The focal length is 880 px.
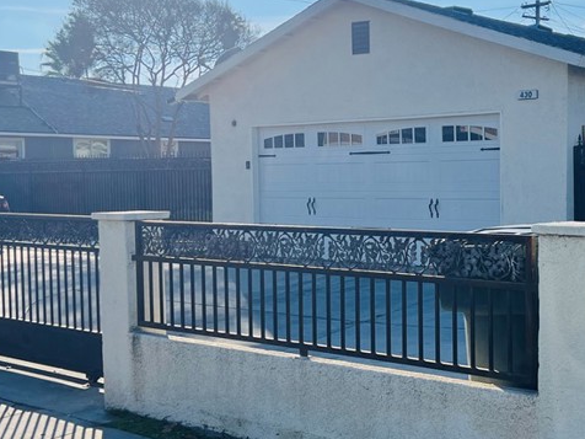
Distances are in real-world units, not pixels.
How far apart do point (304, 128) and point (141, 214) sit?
7958 millimetres

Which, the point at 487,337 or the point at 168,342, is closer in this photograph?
the point at 487,337

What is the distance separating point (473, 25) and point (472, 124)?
4.76ft

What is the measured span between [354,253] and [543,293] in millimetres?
1412

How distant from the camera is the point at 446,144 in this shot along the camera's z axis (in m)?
12.7

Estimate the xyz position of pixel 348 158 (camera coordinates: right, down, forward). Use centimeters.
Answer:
(90, -98, 1399)

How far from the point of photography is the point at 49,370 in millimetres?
8597

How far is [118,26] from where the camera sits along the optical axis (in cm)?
3775

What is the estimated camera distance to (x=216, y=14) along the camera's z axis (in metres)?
38.3

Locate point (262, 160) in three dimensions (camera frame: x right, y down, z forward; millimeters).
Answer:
(-501, -1028, 15487)

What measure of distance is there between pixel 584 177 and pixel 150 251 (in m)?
6.54

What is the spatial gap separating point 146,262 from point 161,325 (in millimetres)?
505

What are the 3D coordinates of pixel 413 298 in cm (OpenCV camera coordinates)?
(153, 99, 1098)

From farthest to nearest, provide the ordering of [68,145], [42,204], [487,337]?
[68,145] > [42,204] > [487,337]

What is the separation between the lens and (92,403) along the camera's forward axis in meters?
7.45

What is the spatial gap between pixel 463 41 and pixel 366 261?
24.8 ft

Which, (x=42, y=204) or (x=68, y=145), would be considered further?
(x=68, y=145)

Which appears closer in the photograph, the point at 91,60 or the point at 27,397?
the point at 27,397

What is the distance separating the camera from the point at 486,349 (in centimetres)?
484

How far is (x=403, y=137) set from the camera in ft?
43.2

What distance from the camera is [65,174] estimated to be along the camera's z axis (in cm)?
2650

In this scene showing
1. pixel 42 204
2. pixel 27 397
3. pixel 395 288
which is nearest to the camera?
pixel 27 397

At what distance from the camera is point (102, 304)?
7313 mm
